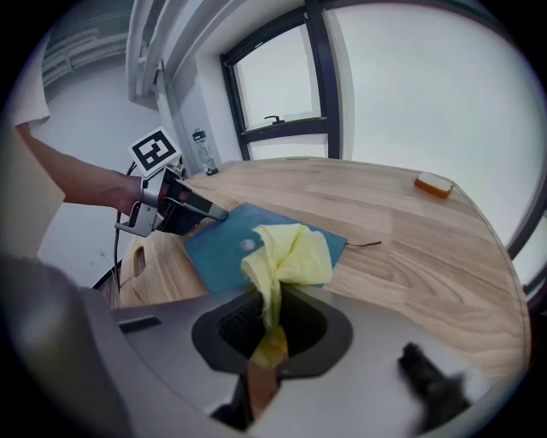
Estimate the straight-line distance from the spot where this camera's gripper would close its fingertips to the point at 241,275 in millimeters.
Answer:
42

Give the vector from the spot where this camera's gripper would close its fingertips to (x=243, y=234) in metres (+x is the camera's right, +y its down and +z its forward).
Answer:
(-0.042, -0.030, 0.079)

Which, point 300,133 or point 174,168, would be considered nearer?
point 174,168

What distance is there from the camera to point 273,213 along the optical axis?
218 millimetres

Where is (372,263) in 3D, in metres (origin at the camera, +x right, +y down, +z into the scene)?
(0.108, 0.050, 0.121)

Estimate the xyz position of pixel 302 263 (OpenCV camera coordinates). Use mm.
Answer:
(21, 36, 102)

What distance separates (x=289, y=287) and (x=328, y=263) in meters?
0.043

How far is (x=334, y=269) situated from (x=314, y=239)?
0.049m

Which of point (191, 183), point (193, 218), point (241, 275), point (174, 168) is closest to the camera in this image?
point (241, 275)

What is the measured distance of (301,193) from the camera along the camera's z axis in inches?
11.04

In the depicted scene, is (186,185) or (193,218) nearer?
(186,185)

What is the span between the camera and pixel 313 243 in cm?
11.1

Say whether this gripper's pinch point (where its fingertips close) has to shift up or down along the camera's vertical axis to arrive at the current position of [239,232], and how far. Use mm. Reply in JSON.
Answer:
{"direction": "up", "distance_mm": 33}

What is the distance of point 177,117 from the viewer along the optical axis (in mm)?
1122

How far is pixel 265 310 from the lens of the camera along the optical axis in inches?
3.21

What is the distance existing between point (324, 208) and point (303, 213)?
0.039 m

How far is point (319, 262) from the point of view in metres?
0.105

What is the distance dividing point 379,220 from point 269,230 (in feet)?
0.582

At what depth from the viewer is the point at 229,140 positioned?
43.39 inches

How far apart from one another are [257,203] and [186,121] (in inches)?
66.81

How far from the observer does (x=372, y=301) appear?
0.091m

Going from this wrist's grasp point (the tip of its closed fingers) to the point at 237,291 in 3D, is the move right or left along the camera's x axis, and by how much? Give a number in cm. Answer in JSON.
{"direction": "left", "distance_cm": 2.0}

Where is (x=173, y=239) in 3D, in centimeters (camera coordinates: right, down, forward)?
(-21.5, 4.2, 22.5)

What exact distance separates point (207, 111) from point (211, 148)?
341 mm

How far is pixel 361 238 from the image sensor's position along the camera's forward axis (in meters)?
0.153

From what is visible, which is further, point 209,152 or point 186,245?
point 209,152

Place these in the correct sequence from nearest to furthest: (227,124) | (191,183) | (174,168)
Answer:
(174,168) → (191,183) → (227,124)
